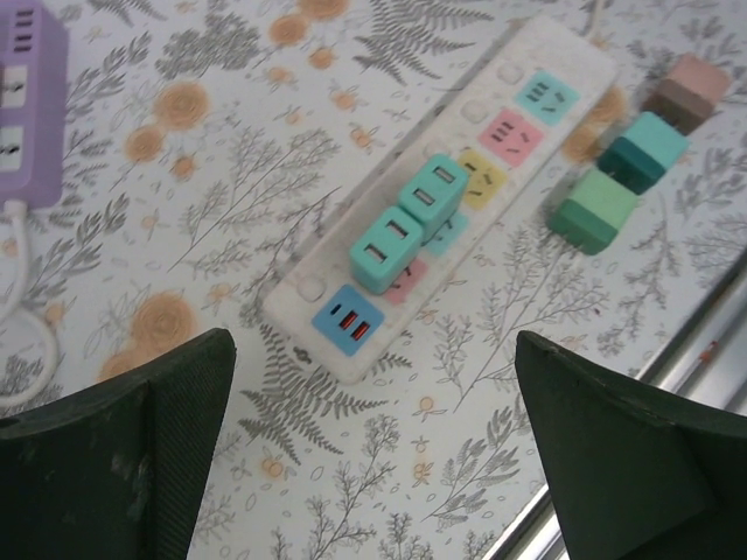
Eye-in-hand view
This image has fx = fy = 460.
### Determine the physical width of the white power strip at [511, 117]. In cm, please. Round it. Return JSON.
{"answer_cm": 8}

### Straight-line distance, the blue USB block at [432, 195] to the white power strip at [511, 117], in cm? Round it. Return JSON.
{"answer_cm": 11}

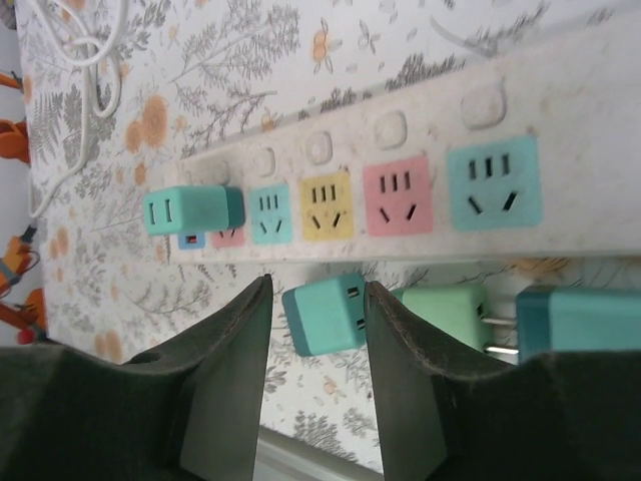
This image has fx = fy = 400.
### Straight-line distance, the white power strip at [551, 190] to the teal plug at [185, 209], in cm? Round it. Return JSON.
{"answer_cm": 17}

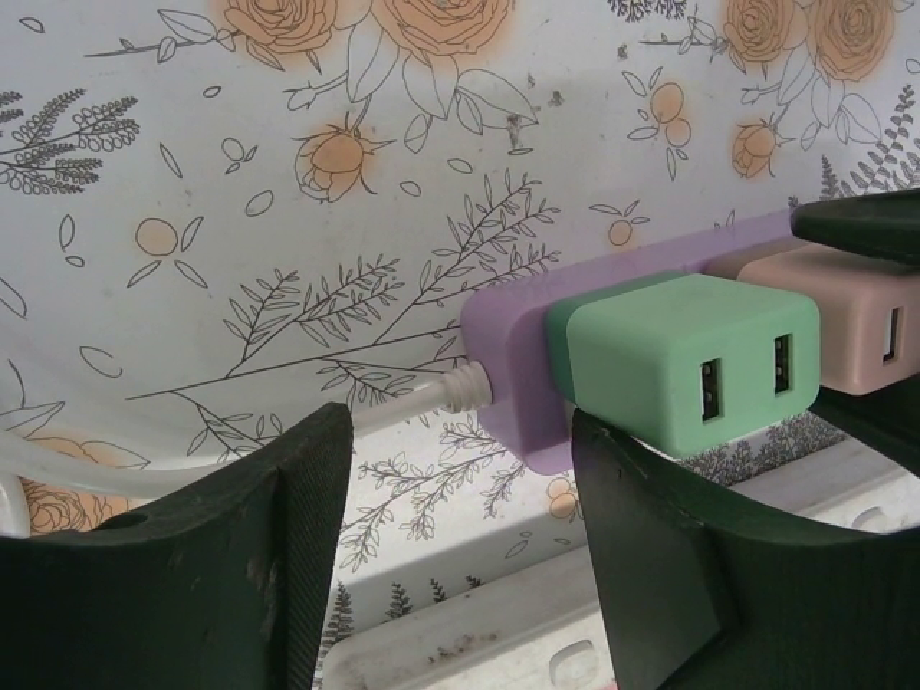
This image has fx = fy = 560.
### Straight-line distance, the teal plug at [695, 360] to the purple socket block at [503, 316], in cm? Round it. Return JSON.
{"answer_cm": 5}

